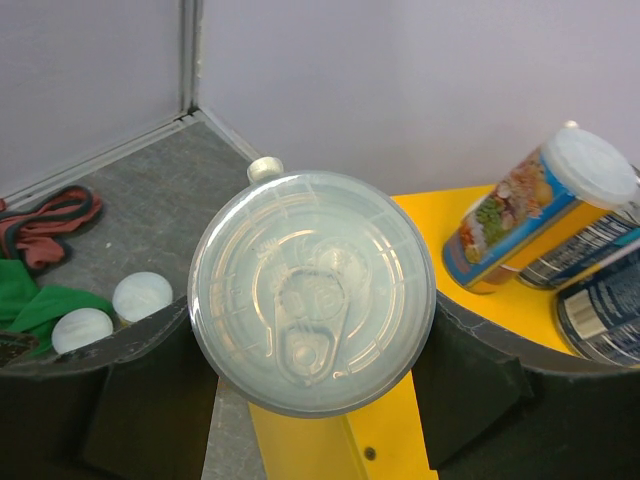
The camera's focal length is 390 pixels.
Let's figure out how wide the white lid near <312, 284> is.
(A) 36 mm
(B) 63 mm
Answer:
(B)
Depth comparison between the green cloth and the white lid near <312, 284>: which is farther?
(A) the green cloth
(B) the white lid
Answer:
(A)
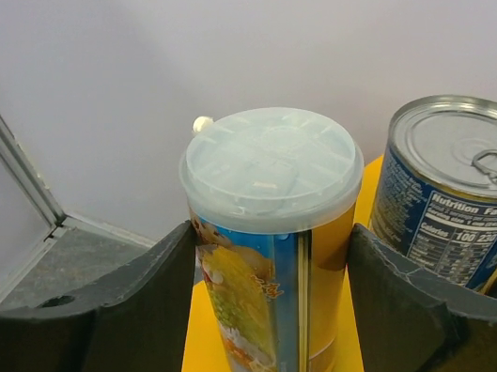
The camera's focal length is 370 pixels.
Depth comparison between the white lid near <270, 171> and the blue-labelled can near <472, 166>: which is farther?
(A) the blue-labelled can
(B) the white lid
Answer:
(A)
